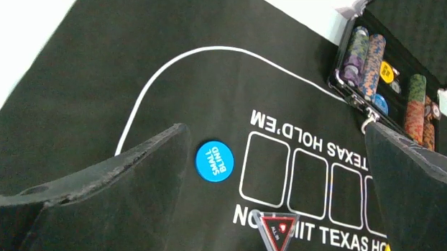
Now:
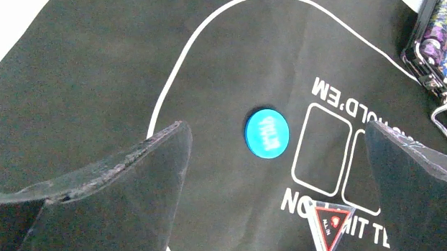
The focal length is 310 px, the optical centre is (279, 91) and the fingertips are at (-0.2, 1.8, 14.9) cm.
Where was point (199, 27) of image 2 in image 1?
[148, 82]
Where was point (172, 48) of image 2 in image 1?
[127, 101]
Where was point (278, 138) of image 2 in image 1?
[224, 163]
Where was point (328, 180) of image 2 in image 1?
[273, 193]
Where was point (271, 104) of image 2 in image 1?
[215, 137]
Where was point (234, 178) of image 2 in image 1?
[190, 200]
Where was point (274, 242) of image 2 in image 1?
out of view
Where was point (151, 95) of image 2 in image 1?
[112, 142]
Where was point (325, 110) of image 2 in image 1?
[264, 136]
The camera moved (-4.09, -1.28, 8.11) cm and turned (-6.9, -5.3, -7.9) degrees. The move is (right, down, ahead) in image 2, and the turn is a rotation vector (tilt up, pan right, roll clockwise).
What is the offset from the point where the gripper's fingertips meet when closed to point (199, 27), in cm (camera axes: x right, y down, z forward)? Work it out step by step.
Same point in image 1: (148, 82)
Lens distortion: small, but the point shifts too little to triangulate reliably
Depth ≈ 30.4 cm
Right of the camera = (x - centre x) · depth / focal length = (199 - 279) · 30.4 / 310 = -7.8 cm
Down from the camera = (y - centre y) · depth / focal length = (27 - 91) · 30.4 / 310 = -6.3 cm
Offset = (right, down, depth) - fingertips = (-7.8, -6.3, 30.4) - (-0.2, 1.8, 14.9) = (-7.6, -8.1, 15.5) cm
Would the fingertips close on that exact spot? no
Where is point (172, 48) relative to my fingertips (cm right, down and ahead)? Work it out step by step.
Same point in image 1: (127, 101)
Lens distortion: small
Without the rotation = (127, 101) rotated by (6.9, 5.3, 7.9) degrees = (163, 46)
Parallax in x = 163 - 172 = -9 px, too small to triangulate
Depth ≈ 28.5 cm
Right of the camera = (x - centre x) · depth / focal length = (172 - 279) · 28.5 / 310 = -9.8 cm
Down from the camera = (y - centre y) · depth / focal length = (48 - 91) · 28.5 / 310 = -4.0 cm
Offset = (right, down, depth) - fingertips = (-9.8, -4.0, 28.5) - (-0.2, 1.8, 14.9) = (-9.6, -5.8, 13.6) cm
Would the fingertips close on that exact spot? no
